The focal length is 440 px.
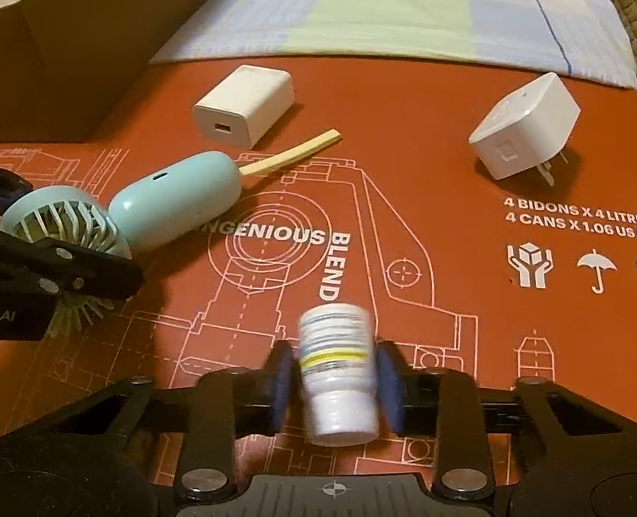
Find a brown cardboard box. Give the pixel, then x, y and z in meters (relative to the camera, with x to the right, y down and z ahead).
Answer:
[38,25], at (-0.162, -0.131, 0.191)

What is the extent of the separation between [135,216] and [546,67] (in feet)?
0.934

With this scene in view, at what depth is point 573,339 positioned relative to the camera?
157 millimetres

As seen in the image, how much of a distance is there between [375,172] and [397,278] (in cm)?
6.4

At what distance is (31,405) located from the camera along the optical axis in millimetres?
158

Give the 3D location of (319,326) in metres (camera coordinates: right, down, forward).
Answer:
(0.000, 0.020, 0.131)

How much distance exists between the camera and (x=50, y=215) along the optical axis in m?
0.158

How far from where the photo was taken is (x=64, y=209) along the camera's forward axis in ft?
0.527

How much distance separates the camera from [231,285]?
0.617ft

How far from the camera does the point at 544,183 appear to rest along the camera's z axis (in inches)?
8.14

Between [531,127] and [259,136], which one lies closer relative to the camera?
[531,127]

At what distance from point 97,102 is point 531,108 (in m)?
0.266

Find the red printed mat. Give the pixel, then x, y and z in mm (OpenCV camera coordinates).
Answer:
(573, 310), at (107, 23, 165)

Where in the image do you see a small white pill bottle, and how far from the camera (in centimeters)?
(338, 370), 12.1 centimeters

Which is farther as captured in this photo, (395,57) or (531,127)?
(395,57)

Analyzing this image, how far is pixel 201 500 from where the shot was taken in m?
0.055

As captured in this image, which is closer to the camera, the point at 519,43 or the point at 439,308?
the point at 439,308

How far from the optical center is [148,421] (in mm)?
77

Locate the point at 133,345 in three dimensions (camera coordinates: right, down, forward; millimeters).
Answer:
(-78, 37, 175)

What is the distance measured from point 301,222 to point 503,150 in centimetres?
10.1
